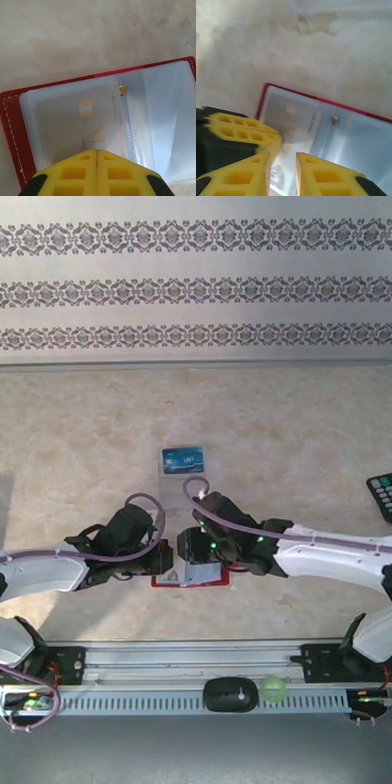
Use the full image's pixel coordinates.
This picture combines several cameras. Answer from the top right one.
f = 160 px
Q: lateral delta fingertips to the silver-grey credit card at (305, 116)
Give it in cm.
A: right: 2.1
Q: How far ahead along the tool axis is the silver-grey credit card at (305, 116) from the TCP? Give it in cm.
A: 6.3
